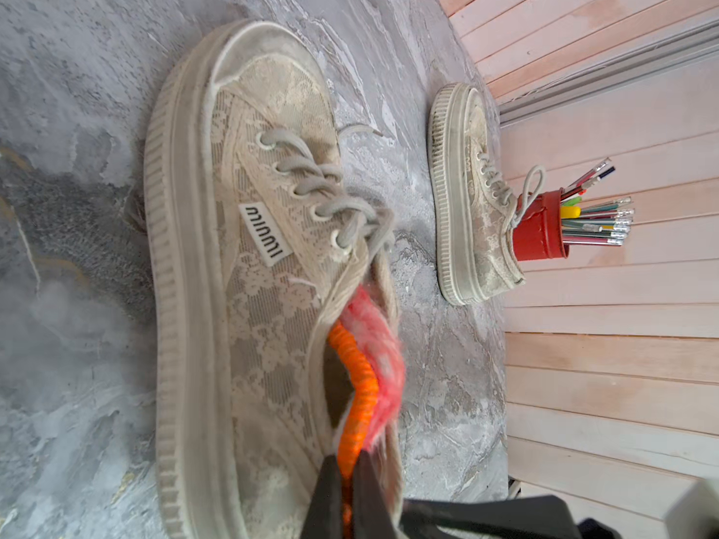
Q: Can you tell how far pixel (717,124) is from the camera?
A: Approximately 21.9 inches
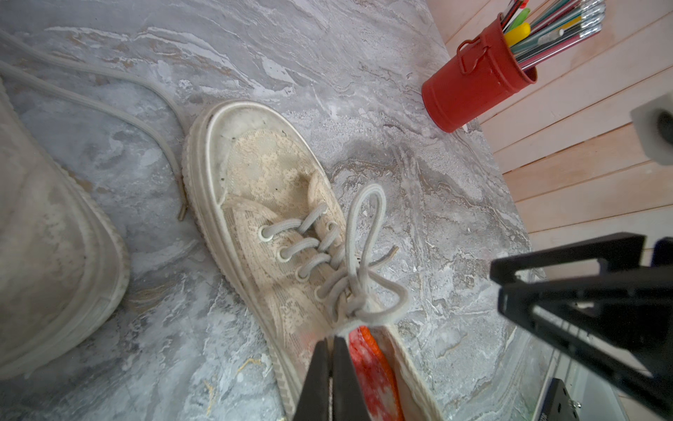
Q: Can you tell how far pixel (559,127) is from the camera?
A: Approximately 17.4 inches
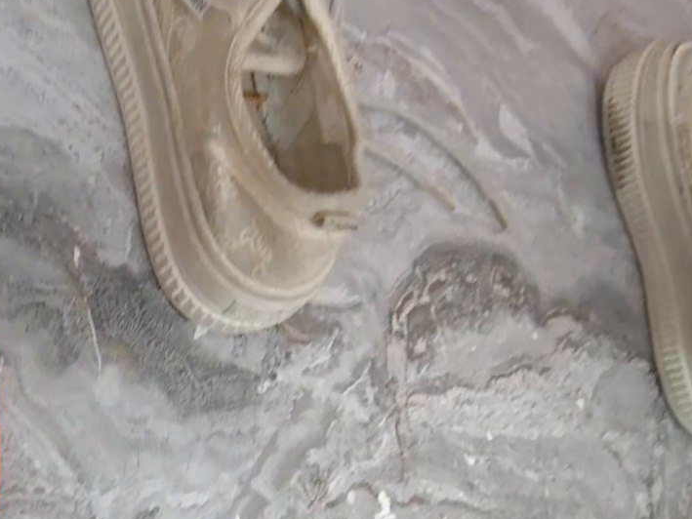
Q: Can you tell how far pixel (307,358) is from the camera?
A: Approximately 12.1 inches
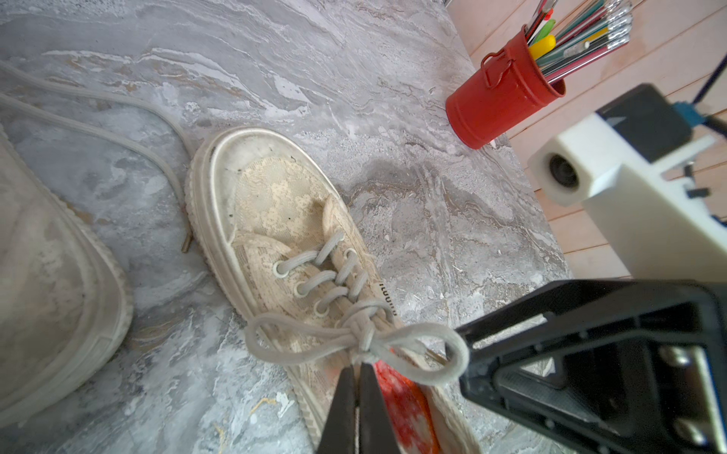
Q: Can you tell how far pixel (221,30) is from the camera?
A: Approximately 8.7 inches
